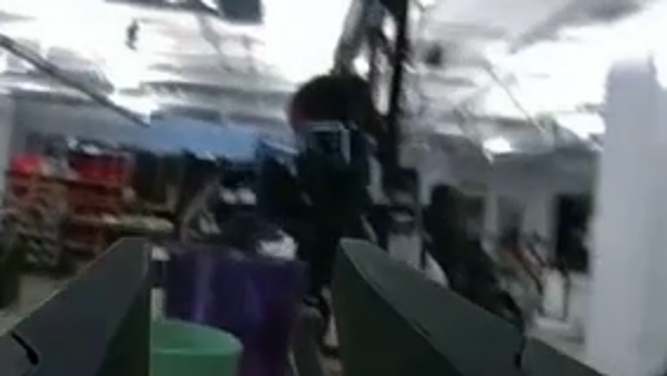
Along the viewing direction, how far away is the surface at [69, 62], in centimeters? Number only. 536.7
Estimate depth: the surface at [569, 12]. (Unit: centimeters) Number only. 507.8
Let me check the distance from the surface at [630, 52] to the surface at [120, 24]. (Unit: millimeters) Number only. 3307
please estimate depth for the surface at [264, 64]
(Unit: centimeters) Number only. 556.1
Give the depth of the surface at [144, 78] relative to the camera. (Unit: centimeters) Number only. 545.0
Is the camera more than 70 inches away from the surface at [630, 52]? yes
